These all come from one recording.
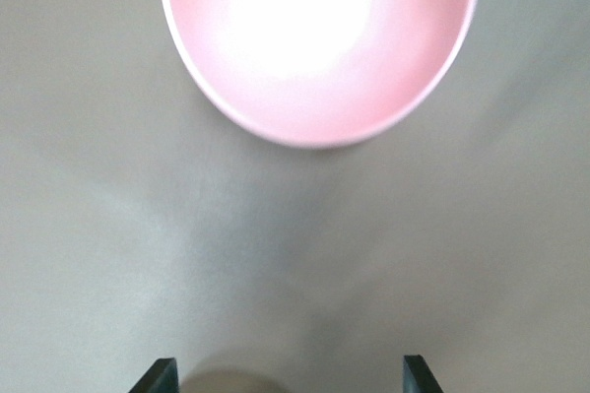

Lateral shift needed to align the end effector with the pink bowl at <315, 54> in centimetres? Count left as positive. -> -1.0
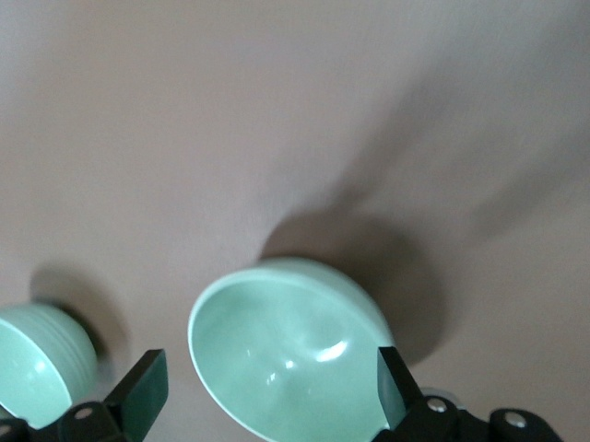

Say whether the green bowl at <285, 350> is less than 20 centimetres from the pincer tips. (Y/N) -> Y
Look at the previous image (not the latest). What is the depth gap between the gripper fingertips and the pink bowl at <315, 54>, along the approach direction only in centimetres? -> 6.9
